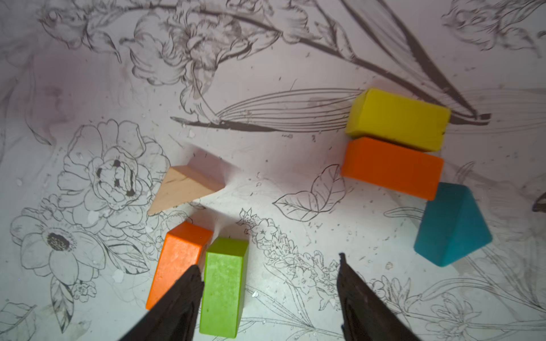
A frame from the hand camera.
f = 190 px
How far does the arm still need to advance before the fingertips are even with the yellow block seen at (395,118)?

approximately 8 cm

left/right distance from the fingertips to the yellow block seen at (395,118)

9 cm to the right

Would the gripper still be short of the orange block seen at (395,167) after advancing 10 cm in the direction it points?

no

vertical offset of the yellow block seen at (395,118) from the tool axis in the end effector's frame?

5 cm up

